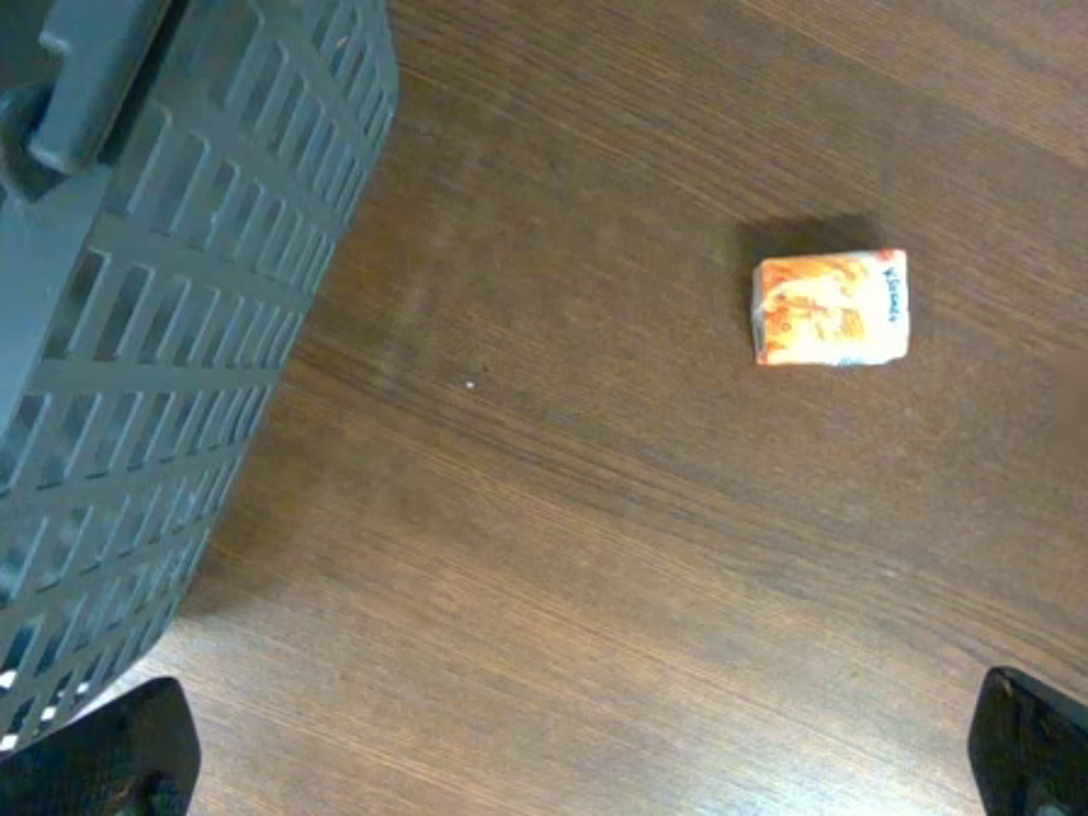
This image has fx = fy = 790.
Between the grey slatted basket and the orange packet, the one that comes first in depth is the grey slatted basket.
The actual length of the orange packet is close to 0.079 meters.
The orange packet measures 0.055 meters across.
